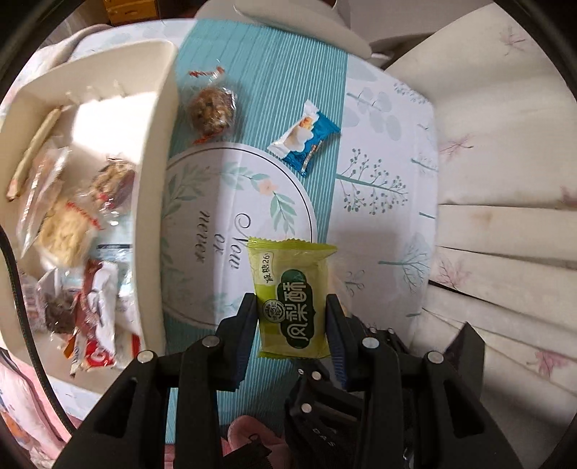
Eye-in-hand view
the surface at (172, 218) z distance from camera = 20.8 cm
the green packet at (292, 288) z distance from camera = 11.1 cm
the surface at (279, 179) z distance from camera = 23.8 cm
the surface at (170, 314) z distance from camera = 21.8 cm
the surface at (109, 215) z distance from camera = 16.9 cm
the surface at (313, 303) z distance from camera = 10.9 cm
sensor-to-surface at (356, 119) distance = 25.9 cm
